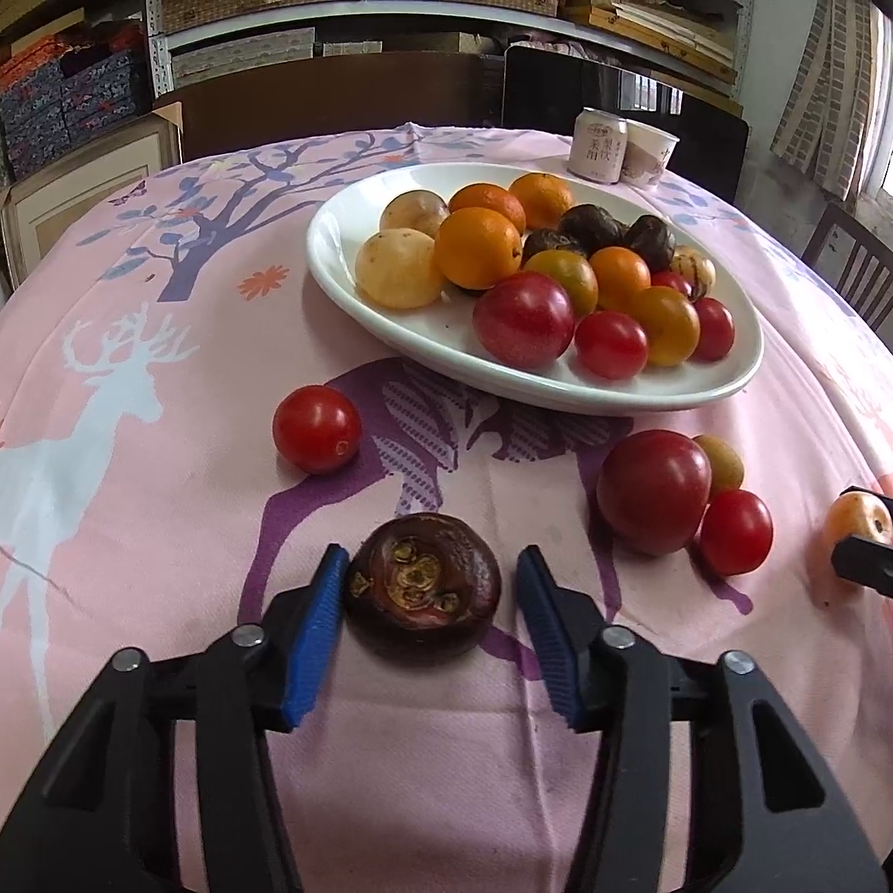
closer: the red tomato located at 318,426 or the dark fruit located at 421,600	The dark fruit.
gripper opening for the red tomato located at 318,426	3.0 centimeters.
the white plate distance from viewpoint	18.4 centimeters.
